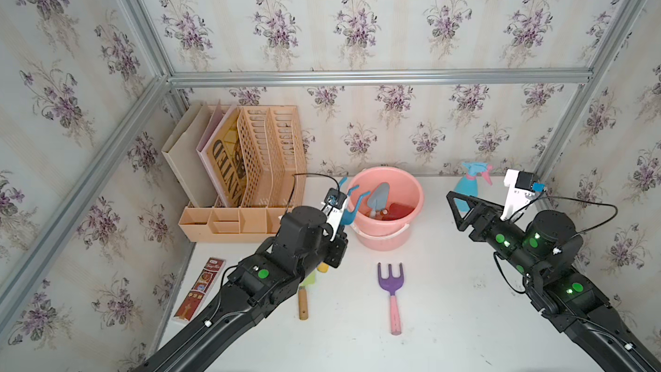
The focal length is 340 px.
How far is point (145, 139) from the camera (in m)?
0.90
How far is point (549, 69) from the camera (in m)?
0.98
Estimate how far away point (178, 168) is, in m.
0.89
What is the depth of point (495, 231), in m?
0.59
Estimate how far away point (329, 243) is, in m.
0.64
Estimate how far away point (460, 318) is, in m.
0.90
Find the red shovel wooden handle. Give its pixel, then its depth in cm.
(395, 211), 99.6 cm
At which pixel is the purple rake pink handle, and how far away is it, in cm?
(392, 282), 95.4 cm
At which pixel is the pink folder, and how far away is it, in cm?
(218, 119), 95.0 cm
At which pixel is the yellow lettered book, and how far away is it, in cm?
(226, 156), 97.1 cm
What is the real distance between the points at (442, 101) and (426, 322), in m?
0.66
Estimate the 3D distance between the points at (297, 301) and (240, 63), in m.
0.68
